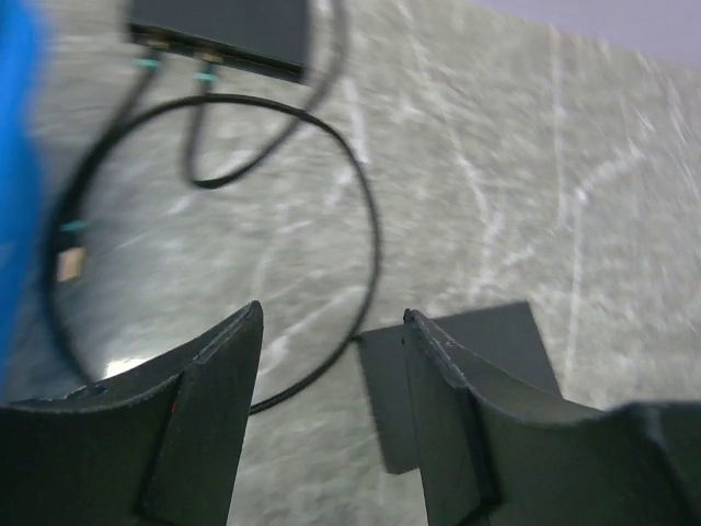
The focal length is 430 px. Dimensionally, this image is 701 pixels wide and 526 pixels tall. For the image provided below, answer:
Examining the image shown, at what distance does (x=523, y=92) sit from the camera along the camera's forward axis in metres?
0.514

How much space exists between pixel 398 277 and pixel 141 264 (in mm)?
200

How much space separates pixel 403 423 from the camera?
298mm

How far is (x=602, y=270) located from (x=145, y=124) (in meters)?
0.461

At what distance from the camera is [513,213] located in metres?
0.437

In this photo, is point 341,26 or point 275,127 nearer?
point 275,127

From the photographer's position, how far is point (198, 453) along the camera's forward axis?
9.0 cm

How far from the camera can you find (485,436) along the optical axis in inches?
2.43

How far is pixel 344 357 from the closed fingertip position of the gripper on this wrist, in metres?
0.186

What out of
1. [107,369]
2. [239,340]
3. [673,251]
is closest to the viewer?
[239,340]

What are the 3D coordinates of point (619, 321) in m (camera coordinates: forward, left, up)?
(0.430, -0.274, -0.056)

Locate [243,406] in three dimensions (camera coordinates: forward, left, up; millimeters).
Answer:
(126, 31, -41)

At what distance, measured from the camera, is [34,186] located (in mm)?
213

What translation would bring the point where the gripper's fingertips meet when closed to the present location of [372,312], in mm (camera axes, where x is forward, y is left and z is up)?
(199, -25, -20)

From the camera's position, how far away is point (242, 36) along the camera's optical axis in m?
0.376

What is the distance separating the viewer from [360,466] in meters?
0.303

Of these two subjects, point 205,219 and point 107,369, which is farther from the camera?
point 205,219

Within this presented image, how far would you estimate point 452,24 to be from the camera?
51.7cm

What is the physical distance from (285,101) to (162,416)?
14.54 inches

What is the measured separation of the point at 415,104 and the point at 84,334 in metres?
0.366

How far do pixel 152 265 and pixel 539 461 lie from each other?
30.5cm

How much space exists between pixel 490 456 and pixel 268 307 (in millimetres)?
275

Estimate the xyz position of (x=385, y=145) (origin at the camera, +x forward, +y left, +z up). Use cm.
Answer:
(41.5, -3.5, 11.7)

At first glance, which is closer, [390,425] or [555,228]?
[390,425]

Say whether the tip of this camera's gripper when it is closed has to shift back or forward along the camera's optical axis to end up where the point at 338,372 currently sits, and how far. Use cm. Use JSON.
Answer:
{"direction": "forward", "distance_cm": 17.3}

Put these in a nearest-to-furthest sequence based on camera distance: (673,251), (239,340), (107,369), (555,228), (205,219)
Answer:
(239,340)
(107,369)
(205,219)
(555,228)
(673,251)

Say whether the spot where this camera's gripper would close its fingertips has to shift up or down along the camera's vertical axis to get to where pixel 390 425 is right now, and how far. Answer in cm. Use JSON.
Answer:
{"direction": "down", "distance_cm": 9.4}
